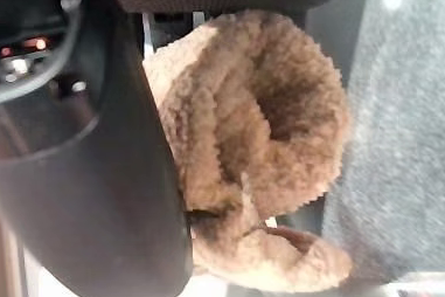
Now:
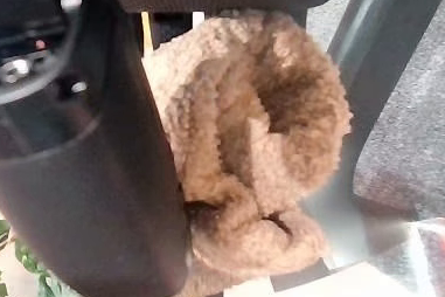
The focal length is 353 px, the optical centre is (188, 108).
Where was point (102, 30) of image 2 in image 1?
on the gripper
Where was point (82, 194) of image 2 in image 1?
on the gripper
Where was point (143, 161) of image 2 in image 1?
on the gripper
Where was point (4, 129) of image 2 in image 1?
on the gripper
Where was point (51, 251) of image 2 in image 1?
on the gripper
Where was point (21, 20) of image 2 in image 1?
on the gripper
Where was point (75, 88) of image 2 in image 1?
on the gripper
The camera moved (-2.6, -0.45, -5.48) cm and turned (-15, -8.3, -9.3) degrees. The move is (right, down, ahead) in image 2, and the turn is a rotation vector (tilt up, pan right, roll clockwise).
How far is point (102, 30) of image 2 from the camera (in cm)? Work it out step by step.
In image 1: it moves with the camera, so can't triangulate
Depth ≈ 6.3 cm
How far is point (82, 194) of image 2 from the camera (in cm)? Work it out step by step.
In image 1: it moves with the camera, so can't triangulate
Depth ≈ 7.4 cm
